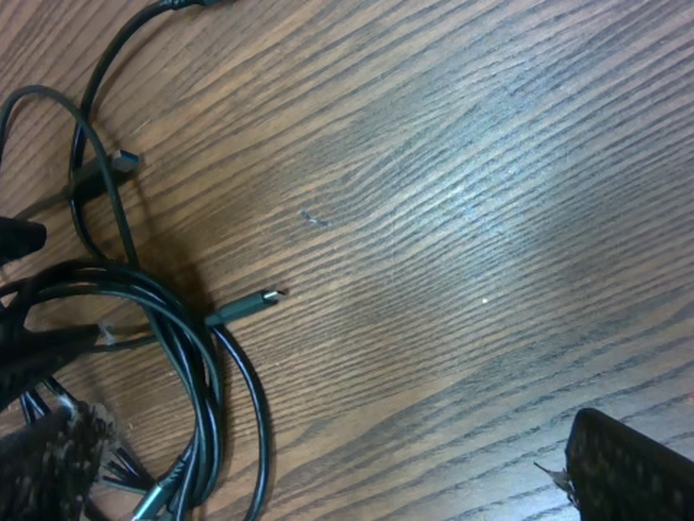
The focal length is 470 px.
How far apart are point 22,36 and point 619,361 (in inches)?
13.13

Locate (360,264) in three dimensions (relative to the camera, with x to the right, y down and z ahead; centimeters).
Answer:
(0.6, 0.1, 19.6)

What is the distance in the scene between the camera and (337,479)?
20.7cm

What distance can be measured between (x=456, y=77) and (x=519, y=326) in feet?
0.316

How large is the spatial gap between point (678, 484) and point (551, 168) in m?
0.123

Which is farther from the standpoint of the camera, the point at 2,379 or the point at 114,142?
the point at 114,142

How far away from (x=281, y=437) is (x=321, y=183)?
4.60 inches

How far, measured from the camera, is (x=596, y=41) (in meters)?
0.159

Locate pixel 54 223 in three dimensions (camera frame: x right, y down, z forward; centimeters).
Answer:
(-16.3, -2.1, 25.9)

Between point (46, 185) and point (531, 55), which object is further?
point (46, 185)

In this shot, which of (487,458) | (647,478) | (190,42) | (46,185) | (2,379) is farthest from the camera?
(46,185)

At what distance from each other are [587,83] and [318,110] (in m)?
0.102

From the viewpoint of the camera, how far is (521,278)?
0.174 metres

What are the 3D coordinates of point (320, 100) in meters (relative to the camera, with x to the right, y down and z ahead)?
(-0.011, -0.067, 0.197)

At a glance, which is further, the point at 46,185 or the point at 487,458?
the point at 46,185

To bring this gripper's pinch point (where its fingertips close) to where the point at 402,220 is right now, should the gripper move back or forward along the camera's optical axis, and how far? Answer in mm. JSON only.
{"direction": "forward", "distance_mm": 93}

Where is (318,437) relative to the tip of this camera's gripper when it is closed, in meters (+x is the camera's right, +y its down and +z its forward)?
(-0.012, 0.044, 0.114)

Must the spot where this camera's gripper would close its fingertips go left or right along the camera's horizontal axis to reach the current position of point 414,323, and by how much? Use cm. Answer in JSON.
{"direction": "right", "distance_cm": 2.8}

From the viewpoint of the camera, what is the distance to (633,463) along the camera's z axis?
0.075 metres

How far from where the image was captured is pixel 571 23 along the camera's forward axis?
0.162 meters

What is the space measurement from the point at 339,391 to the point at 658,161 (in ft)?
0.483

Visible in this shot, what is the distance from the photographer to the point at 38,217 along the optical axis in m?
0.263

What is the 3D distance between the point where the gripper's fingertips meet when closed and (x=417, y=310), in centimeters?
9.9

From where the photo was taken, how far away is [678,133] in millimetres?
153

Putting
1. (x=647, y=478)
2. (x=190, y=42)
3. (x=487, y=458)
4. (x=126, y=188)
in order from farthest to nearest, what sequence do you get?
(x=126, y=188)
(x=190, y=42)
(x=487, y=458)
(x=647, y=478)

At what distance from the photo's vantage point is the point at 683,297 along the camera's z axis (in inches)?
6.13

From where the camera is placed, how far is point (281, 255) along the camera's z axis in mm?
209
